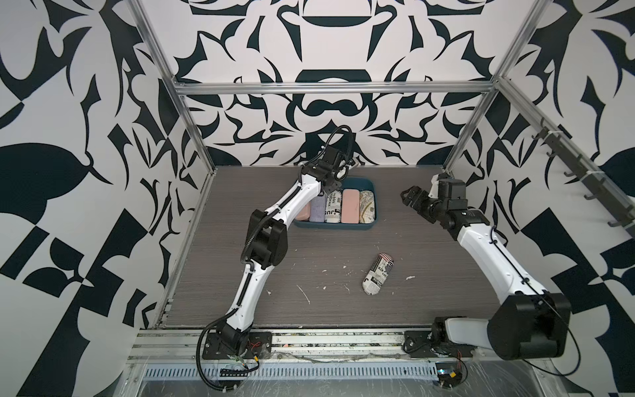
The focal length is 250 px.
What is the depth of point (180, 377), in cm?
70.5
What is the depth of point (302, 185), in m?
0.682
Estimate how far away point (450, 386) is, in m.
0.698
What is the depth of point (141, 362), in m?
0.729
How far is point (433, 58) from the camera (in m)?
0.885
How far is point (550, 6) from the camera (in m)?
0.736
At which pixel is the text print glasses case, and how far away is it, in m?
(332, 210), 0.984 m
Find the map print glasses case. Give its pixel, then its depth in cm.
(367, 200), 101.5 cm
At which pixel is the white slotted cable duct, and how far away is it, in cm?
(317, 371), 71.8 cm
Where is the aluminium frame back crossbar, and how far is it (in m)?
(179, 87), 0.931 m
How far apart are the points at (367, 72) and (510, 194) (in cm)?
67.1
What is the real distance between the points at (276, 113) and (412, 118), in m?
0.581
